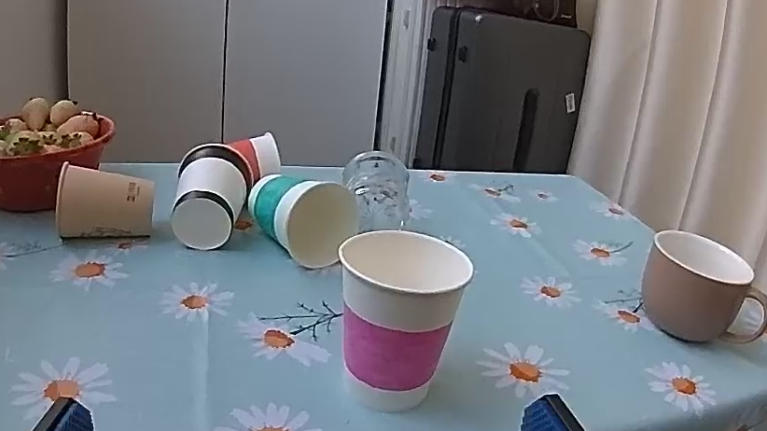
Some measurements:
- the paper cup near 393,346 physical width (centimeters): 6.0
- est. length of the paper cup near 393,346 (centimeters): 10.7
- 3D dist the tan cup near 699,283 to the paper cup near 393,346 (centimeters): 27.2
